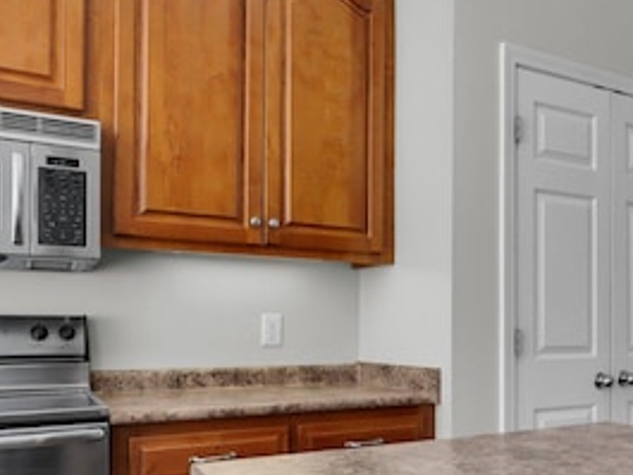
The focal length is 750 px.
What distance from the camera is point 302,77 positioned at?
2778 mm

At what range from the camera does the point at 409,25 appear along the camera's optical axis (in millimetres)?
2885

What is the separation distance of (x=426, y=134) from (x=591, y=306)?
922 mm

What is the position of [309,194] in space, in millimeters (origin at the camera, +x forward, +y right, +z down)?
(2748, -10, -146)

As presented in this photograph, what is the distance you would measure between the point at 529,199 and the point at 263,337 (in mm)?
1143

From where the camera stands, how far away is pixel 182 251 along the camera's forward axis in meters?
2.69

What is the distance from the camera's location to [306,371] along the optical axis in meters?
2.99

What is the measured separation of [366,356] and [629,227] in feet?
3.97

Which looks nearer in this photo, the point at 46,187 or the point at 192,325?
the point at 46,187

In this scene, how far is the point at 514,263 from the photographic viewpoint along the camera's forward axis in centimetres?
264

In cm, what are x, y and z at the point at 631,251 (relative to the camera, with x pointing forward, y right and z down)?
(290, 130, 5)

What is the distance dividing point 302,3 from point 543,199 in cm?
111

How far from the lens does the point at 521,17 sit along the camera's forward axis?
9.10 ft

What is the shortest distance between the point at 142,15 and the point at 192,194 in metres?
0.57

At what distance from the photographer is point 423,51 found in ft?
9.11

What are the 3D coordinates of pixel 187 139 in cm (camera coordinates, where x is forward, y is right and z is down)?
(261, -39, -30)

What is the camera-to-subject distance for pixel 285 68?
2.76 m

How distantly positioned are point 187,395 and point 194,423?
483 millimetres

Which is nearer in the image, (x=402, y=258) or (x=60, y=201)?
(x=60, y=201)

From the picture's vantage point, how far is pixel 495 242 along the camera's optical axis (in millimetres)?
2615
